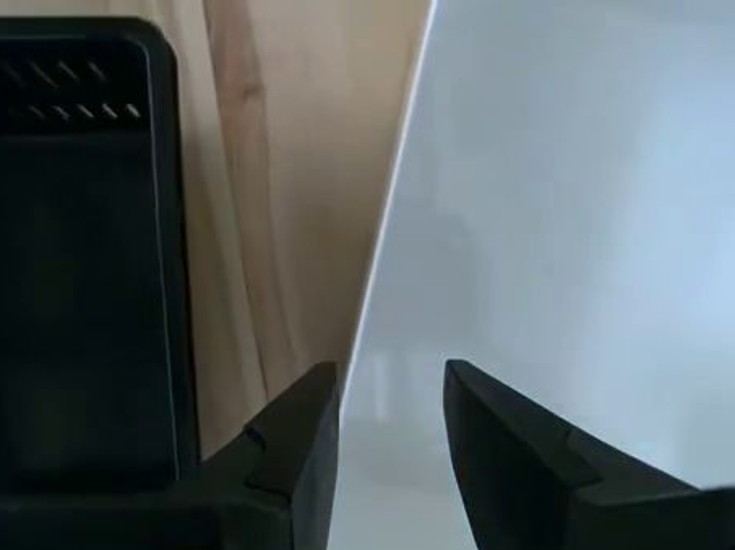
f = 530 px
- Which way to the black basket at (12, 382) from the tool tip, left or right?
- left
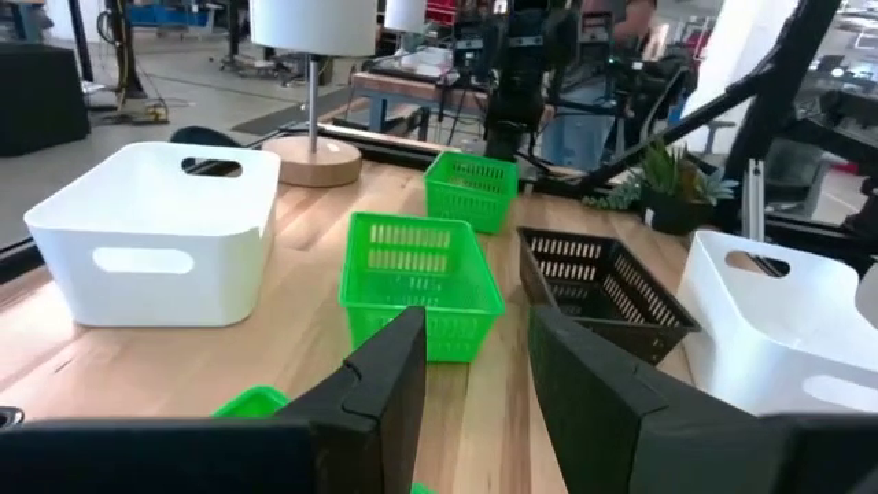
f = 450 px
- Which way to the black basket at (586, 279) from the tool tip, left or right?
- right
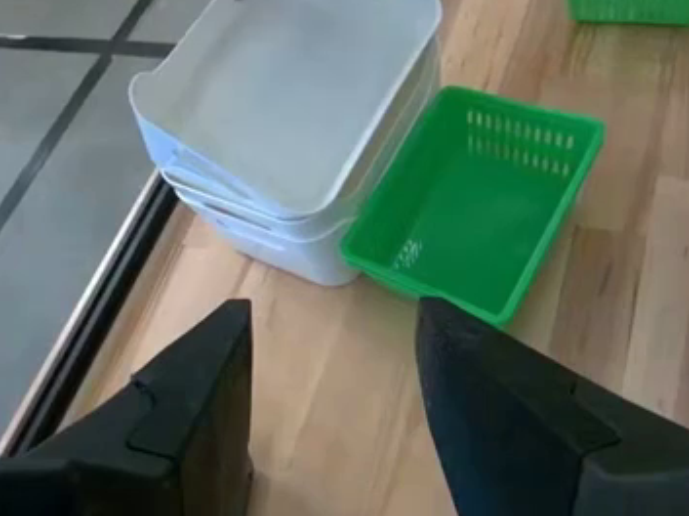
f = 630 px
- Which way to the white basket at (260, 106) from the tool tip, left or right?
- left
